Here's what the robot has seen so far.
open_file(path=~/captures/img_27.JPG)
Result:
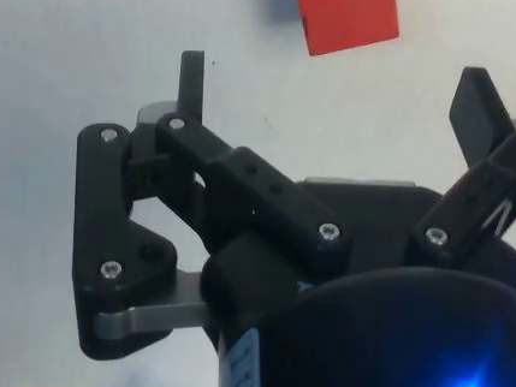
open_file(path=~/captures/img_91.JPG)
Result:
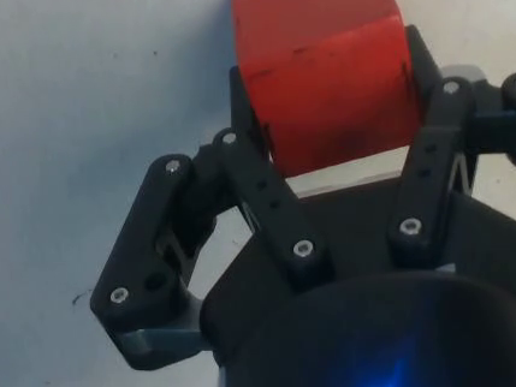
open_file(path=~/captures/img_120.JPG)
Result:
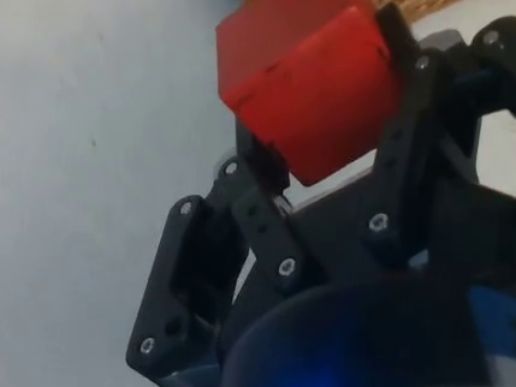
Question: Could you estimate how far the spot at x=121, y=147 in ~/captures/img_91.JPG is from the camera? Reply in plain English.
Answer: Looking through the camera, the spot at x=121, y=147 in ~/captures/img_91.JPG is about 292 mm away.

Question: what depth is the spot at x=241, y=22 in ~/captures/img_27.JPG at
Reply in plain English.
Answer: From where the picture was taken, the spot at x=241, y=22 in ~/captures/img_27.JPG is about 433 mm away.

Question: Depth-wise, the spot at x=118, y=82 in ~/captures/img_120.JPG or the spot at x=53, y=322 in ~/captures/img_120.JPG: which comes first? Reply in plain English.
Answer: Comparing how far the spot at x=118, y=82 in ~/captures/img_120.JPG and the spot at x=53, y=322 in ~/captures/img_120.JPG are from the camera, the nearer is the spot at x=118, y=82 in ~/captures/img_120.JPG.

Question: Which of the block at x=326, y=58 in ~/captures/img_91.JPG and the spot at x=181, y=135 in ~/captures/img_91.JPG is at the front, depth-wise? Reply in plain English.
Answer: Measured from the camera, the closer of the block at x=326, y=58 in ~/captures/img_91.JPG and the spot at x=181, y=135 in ~/captures/img_91.JPG is the block at x=326, y=58 in ~/captures/img_91.JPG.

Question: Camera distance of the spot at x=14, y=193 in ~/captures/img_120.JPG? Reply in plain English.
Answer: The camera's distance to the spot at x=14, y=193 in ~/captures/img_120.JPG comes out to 463 mm.

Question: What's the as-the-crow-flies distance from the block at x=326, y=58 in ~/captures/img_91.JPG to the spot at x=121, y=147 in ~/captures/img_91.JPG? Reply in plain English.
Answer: The distance from the block at x=326, y=58 in ~/captures/img_91.JPG to the spot at x=121, y=147 in ~/captures/img_91.JPG is 113 mm.

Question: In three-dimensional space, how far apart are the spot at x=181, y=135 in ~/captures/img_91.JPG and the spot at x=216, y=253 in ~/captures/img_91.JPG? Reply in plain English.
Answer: Between the spot at x=181, y=135 in ~/captures/img_91.JPG and the spot at x=216, y=253 in ~/captures/img_91.JPG, the distance is 69 mm.

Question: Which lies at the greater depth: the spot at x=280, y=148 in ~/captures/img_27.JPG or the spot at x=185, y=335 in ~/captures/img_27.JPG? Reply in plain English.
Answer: In terms of distance to the camera, between the spot at x=280, y=148 in ~/captures/img_27.JPG and the spot at x=185, y=335 in ~/captures/img_27.JPG the larger belongs to the spot at x=185, y=335 in ~/captures/img_27.JPG.

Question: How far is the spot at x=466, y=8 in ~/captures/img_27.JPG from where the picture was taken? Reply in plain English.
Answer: In camera coordinates, the spot at x=466, y=8 in ~/captures/img_27.JPG has a depth of 434 mm.

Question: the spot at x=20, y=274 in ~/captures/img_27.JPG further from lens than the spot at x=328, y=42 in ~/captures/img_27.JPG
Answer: Yes.

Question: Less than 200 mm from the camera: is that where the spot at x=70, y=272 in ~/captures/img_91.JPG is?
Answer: No.

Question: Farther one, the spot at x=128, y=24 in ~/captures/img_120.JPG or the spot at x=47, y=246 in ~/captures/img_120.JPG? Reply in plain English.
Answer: Between the spot at x=128, y=24 in ~/captures/img_120.JPG and the spot at x=47, y=246 in ~/captures/img_120.JPG, the object deeper in the scene is the spot at x=47, y=246 in ~/captures/img_120.JPG.

